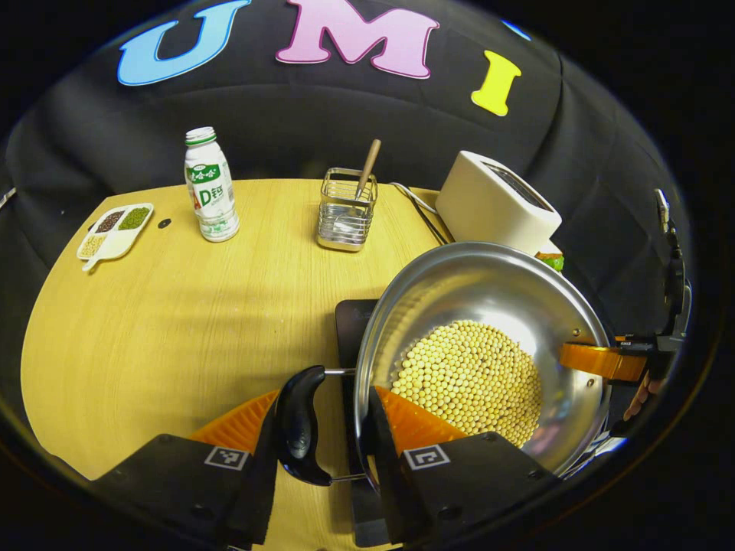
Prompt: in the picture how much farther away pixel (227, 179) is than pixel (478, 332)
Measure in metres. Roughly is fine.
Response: 0.05

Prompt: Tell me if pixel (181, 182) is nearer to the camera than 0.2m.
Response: nope

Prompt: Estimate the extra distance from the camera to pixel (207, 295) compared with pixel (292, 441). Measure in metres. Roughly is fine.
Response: 0.18

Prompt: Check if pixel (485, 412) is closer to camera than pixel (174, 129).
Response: yep

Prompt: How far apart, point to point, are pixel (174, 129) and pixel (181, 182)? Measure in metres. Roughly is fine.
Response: 0.17

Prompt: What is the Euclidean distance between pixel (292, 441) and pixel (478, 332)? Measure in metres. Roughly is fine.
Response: 0.20

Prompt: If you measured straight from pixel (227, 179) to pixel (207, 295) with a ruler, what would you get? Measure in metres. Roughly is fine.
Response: 0.18

